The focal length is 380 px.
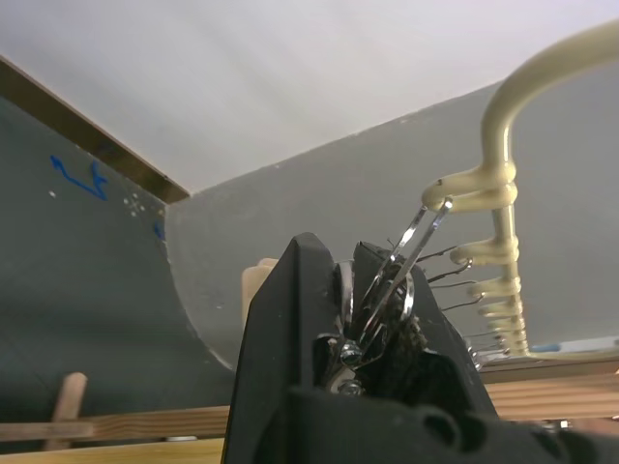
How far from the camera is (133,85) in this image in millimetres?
754

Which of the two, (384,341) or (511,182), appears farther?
(511,182)

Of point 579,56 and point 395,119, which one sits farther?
point 395,119

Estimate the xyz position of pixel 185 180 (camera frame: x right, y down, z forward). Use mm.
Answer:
(-329, -138, 1016)

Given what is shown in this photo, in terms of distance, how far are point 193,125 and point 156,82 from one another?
0.126 m

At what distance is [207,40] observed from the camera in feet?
2.269

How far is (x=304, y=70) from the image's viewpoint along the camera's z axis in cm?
77.2

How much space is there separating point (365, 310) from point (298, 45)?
0.749m

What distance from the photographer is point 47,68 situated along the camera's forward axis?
27.56 inches

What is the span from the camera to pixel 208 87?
77.7 centimetres

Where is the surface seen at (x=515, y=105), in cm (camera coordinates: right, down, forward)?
(6.1, -3.7, 11.0)

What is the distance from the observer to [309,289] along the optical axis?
6.8 cm

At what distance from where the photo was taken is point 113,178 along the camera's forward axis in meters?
0.963

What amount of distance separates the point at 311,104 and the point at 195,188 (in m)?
0.415

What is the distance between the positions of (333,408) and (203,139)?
92.2 centimetres

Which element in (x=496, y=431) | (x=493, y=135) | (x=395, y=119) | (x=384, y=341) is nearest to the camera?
(x=496, y=431)

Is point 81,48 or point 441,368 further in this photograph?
point 81,48

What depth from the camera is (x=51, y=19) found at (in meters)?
0.631

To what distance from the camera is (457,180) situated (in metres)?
0.105

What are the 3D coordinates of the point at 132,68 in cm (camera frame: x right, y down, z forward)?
(-33.6, -31.4, 72.2)

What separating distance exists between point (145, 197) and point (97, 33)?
1.463 feet

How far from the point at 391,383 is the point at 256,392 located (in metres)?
0.024

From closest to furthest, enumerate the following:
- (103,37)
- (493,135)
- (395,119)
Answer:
(493,135)
(103,37)
(395,119)
